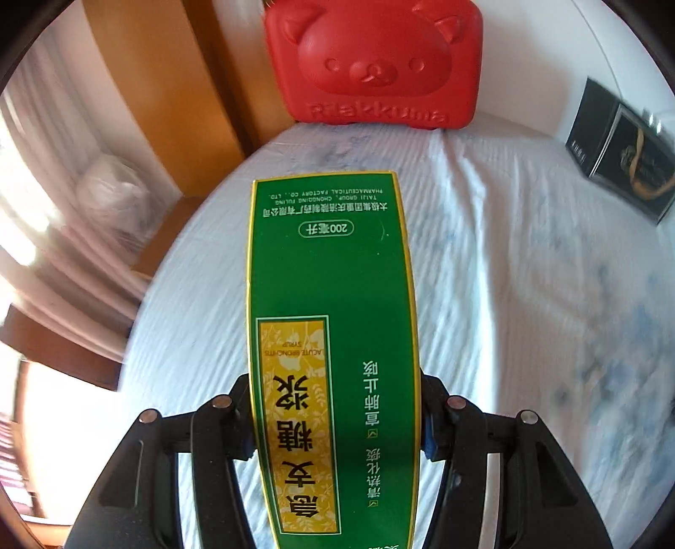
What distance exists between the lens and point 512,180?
0.783 ft

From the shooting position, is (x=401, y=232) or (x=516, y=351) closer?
(x=401, y=232)

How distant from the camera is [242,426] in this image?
0.071 meters

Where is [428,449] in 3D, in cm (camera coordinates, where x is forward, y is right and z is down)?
(6.7, 2.9, 5.2)

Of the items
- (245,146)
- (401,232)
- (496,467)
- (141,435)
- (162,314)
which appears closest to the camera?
(141,435)

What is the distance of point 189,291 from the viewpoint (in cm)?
21.7

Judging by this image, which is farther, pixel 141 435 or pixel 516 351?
pixel 516 351

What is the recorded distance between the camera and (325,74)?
25.2 centimetres

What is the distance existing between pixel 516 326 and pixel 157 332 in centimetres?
30.9

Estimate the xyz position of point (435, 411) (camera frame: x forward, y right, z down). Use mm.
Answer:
(72, 32, 40)

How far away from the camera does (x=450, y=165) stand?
0.841 feet

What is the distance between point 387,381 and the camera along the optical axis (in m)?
0.075

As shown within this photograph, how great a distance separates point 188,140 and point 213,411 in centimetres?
59.2

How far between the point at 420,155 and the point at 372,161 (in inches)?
2.35

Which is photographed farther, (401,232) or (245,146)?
(245,146)

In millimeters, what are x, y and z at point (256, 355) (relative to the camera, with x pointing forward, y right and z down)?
(78, -26, 22)

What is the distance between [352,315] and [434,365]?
111 millimetres

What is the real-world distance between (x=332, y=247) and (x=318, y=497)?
8.6 cm

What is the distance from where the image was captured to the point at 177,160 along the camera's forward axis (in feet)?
1.648

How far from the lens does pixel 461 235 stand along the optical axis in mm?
208

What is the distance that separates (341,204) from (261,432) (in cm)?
8.2

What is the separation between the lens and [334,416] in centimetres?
7.3

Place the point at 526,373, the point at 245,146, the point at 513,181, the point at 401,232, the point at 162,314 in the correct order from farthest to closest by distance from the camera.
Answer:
the point at 245,146
the point at 513,181
the point at 162,314
the point at 526,373
the point at 401,232
